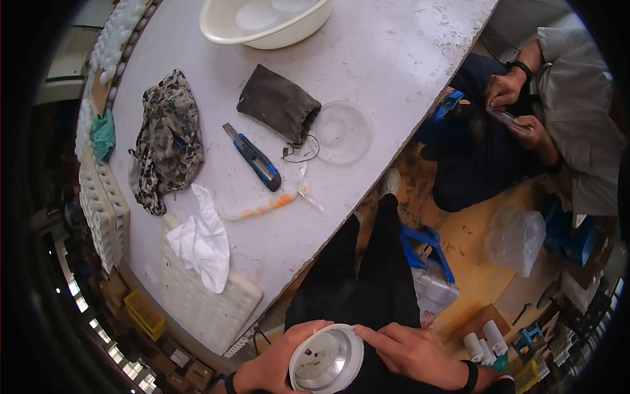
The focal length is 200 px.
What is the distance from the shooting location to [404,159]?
1.067 meters

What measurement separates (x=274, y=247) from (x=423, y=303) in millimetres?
563

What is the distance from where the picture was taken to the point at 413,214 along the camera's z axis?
1.137 m

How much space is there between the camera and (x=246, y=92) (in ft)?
1.077

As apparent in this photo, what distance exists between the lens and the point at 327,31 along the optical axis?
0.303 m

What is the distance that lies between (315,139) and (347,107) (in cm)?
8.4

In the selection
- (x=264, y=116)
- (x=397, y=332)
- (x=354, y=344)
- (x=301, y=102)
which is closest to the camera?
(x=397, y=332)

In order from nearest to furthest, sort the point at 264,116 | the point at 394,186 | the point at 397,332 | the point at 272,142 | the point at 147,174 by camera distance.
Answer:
1. the point at 397,332
2. the point at 264,116
3. the point at 272,142
4. the point at 147,174
5. the point at 394,186

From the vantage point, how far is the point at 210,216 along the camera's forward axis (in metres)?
0.423

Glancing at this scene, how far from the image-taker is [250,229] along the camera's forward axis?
43.3 cm

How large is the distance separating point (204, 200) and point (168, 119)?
0.220 metres

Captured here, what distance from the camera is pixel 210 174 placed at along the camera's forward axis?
41.9cm

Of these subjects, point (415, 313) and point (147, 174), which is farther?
point (147, 174)

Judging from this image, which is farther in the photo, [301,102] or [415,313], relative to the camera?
[415,313]

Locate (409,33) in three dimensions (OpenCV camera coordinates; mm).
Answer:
(165, -324, 277)

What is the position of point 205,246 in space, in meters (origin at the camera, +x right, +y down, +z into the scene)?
(-0.319, 0.131, 0.454)

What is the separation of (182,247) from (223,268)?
13.4 cm

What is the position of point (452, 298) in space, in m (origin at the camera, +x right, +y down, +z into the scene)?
(0.479, 0.388, 0.584)

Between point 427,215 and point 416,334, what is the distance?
1.077 m

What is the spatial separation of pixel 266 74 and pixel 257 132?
0.119 metres

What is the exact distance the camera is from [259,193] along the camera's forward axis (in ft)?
1.337

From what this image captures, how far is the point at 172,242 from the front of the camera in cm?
42.5

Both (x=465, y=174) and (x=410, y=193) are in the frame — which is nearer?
(x=465, y=174)
